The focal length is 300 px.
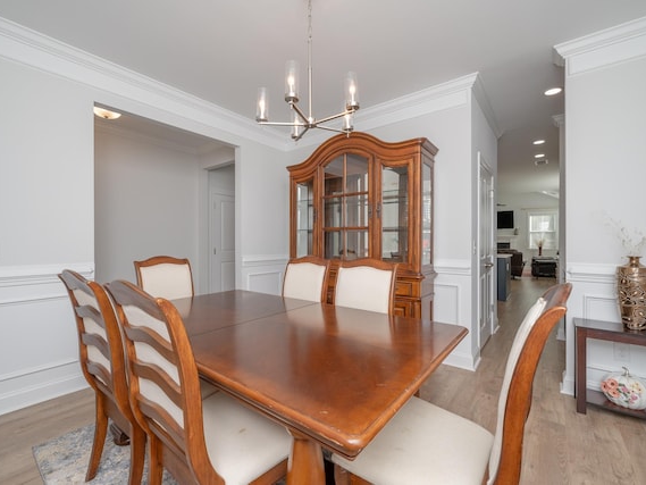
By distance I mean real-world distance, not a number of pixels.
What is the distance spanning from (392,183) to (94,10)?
243cm

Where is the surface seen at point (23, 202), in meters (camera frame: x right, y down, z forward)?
(-2.06, -0.27, 2.02)

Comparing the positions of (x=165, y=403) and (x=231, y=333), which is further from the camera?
(x=231, y=333)

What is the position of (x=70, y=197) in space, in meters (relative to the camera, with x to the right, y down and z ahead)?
(-1.91, -0.34, 2.24)

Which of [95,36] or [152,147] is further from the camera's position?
[152,147]

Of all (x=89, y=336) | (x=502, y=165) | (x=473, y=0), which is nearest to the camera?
(x=89, y=336)

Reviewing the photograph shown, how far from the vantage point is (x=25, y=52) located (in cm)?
204

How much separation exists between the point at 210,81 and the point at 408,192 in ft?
6.66

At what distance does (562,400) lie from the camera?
222 centimetres

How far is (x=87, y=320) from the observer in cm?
131

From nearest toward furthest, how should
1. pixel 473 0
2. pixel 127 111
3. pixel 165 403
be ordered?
pixel 165 403 < pixel 473 0 < pixel 127 111

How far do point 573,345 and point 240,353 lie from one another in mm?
2495

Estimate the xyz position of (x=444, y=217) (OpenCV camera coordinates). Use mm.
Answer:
(1134, -235, 2903)

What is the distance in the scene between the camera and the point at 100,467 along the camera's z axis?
4.85 ft

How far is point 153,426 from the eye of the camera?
1.01m

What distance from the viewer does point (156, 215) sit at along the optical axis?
4.08m

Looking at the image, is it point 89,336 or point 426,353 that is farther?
point 89,336

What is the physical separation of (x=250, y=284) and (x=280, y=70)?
7.57 ft

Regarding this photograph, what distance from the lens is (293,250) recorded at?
3431 millimetres

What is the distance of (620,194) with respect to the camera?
217cm

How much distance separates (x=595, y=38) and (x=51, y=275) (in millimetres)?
4212

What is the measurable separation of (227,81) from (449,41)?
183 cm

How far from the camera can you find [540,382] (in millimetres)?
2521
